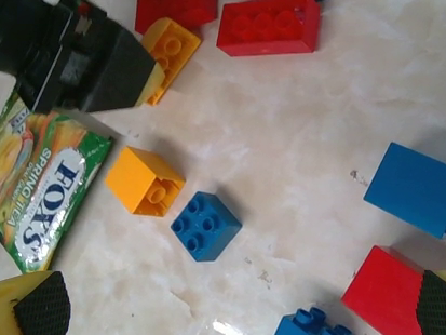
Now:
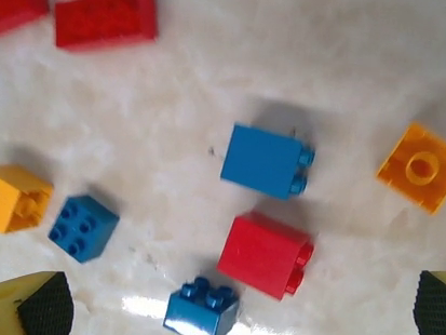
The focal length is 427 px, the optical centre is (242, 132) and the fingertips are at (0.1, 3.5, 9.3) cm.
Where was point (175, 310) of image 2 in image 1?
out of view
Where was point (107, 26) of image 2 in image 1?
[269, 32]
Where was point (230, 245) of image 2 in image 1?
[361, 278]
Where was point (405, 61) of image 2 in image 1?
out of view
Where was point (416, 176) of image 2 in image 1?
out of view
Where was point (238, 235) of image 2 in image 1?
[373, 268]
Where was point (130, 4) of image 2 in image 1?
[296, 13]
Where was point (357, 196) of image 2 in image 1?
out of view
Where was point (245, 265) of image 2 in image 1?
[376, 305]
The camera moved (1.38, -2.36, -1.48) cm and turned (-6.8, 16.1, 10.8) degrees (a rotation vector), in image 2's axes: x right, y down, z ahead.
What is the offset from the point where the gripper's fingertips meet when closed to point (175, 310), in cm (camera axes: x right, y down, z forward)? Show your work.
In image 1: out of view, so can't triangulate
Estimated depth ~ 23.3 cm
Right of the camera = (x - centre x) * depth / focal length = (175 - 242) * 23.3 / 427 = -3.7 cm
Down from the camera = (y - centre y) * depth / focal length = (310 - 132) * 23.3 / 427 = 9.7 cm
From the fingertips = (right, down, depth) - fingertips = (-3.7, 9.7, 23.3) - (0.1, 3.5, 9.3) = (-3.8, 6.2, 14.0) cm
Would closing now pinch that exact spot? no
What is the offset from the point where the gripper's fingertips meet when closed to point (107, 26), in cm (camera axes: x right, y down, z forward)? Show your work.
In image 1: (269, 32)
Lens distortion: small
With the camera's turn undone = (269, 32) rotated by (6.8, -16.1, -10.8) degrees = (121, -19)
Parallax in y = -19 - 26 = -45 px
Pixels from centre = -19 - 132 = -151 px
Depth = (focal length * move down - pixels from centre * move ahead) / parallax = (427 * (-2.36) - (-151) * (-1.48)) / (-45) = (-1007.72 - 223.48) / (-45) = -1231.2 / (-45) = 27.4 cm
Right of the camera = (x - centre x) * depth / focal length = (107 - 242) * 27.4 / 427 = -8.7 cm
Down from the camera = (y - centre y) * depth / focal length = (26 - 132) * 27.4 / 427 = -6.8 cm
From the fingertips = (right, down, depth) - fingertips = (-8.7, -6.8, 27.4) - (0.1, 3.5, 9.3) = (-8.8, -10.3, 18.1) cm
Would closing now pinch that exact spot? no
